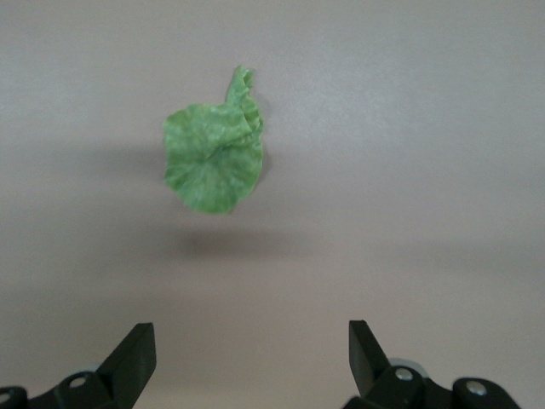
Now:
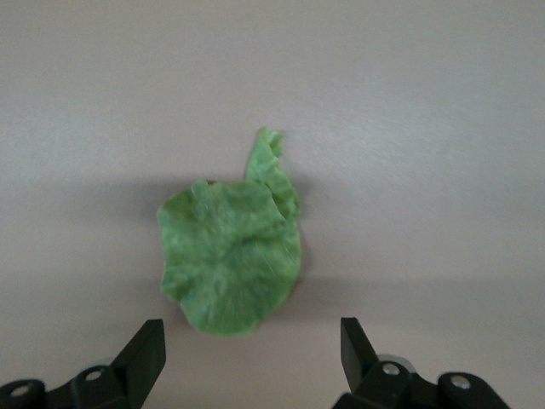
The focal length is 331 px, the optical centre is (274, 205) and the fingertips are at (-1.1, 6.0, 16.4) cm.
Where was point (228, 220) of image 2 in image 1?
[213, 130]
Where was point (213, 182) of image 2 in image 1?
[202, 104]
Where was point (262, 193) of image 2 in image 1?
[237, 112]
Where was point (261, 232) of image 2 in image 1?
[235, 141]
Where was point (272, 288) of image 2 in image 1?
[243, 181]
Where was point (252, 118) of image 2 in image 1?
[231, 59]
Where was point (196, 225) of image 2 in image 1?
[190, 134]
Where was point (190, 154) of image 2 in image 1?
[185, 83]
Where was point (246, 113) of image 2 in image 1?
[227, 55]
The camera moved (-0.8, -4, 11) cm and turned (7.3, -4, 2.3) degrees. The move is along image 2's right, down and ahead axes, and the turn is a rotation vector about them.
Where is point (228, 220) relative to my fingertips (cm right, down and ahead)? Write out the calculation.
Same point in image 1: (213, 130)
Lens distortion: small
With the camera's turn undone = (213, 130) rotated by (-7.3, 4, -2.3) degrees = (236, 176)
Shift in y = 176 - 220 = -44 px
Pixels from centre = 176 - 205 = -29 px
Depth = (focal length * move down - pixels from centre * move ahead) / shift = (331 * (-4) - (-29) * 11) / (-44) = (-1324 - (-319)) / (-44) = -1005 / (-44) = 22.8 cm
Right of the camera = (x - centre x) * depth / focal length = (228 - 274) * 22.8 / 331 = -3.2 cm
Down from the camera = (y - centre y) * depth / focal length = (220 - 205) * 22.8 / 331 = 1.0 cm
From the fingertips = (right, down, depth) - fingertips = (-3.2, 1.0, 22.8) - (-1.1, 6.0, 16.4) = (-2.1, -5.0, 6.4) cm
Would the fingertips close on that exact spot? no
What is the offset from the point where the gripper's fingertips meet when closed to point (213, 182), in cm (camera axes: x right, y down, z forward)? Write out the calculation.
Same point in image 1: (202, 104)
Lens distortion: small
With the camera's turn undone = (202, 104) rotated by (-7.3, 4, -2.3) degrees = (225, 152)
Shift in y = 152 - 182 = -30 px
Pixels from centre = 152 - 205 = -53 px
Depth = (focal length * move down - pixels from centre * move ahead) / shift = (331 * (-4) - (-53) * 11) / (-30) = (-1324 - (-583)) / (-30) = -741 / (-30) = 24.7 cm
Right of the camera = (x - centre x) * depth / focal length = (213 - 274) * 24.7 / 331 = -4.6 cm
Down from the camera = (y - centre y) * depth / focal length = (182 - 205) * 24.7 / 331 = -1.7 cm
From the fingertips = (right, down, depth) - fingertips = (-4.6, -1.7, 24.7) - (-1.1, 6.0, 16.4) = (-3.5, -7.7, 8.3) cm
Would the fingertips close on that exact spot? no
